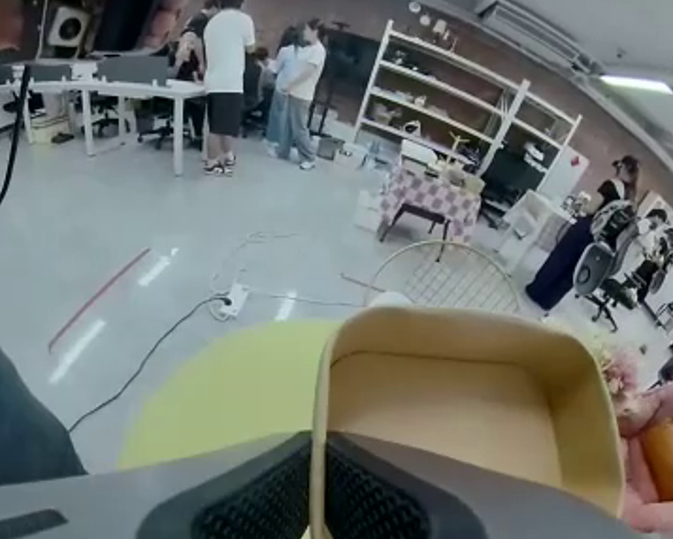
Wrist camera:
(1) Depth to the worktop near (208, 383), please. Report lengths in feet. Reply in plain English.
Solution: The depth is 1.3 ft.
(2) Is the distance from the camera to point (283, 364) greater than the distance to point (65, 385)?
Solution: no
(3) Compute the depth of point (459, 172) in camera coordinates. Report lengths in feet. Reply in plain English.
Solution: Looks like 7.3 ft.
